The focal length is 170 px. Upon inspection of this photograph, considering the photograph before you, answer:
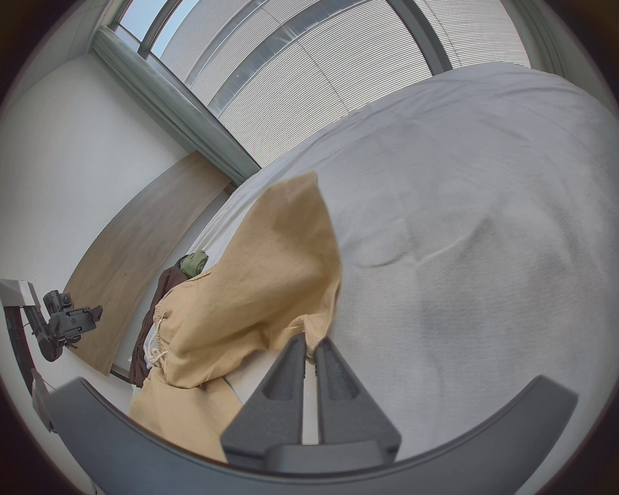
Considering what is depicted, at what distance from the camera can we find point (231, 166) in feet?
3.688

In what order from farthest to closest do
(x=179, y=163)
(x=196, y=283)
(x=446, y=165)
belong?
(x=179, y=163)
(x=196, y=283)
(x=446, y=165)

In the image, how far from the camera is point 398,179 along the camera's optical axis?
0.508 ft

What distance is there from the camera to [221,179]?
1.158 m

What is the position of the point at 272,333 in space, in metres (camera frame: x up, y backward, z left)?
(-0.066, -0.119, 0.028)

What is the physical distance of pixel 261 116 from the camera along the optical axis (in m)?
0.929

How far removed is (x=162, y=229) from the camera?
77.6 cm

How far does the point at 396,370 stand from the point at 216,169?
1.494m

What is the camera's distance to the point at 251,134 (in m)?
1.031

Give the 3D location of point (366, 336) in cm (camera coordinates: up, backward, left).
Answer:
(-5.2, -8.8, -3.4)

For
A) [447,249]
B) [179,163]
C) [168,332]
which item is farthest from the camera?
[179,163]

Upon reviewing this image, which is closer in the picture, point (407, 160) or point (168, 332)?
point (407, 160)

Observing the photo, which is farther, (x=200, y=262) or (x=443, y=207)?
(x=200, y=262)

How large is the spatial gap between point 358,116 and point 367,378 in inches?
28.81

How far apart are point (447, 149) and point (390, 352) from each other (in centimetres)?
20.8

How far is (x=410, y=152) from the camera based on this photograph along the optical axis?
0.171 metres

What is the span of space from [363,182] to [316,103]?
1.036m

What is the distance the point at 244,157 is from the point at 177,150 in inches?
22.17

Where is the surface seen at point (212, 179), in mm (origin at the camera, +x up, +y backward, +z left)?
(513, -1106, 727)

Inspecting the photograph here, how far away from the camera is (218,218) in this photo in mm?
840

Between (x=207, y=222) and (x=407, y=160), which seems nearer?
(x=407, y=160)

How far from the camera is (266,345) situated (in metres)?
0.120

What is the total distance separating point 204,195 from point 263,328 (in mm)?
1228
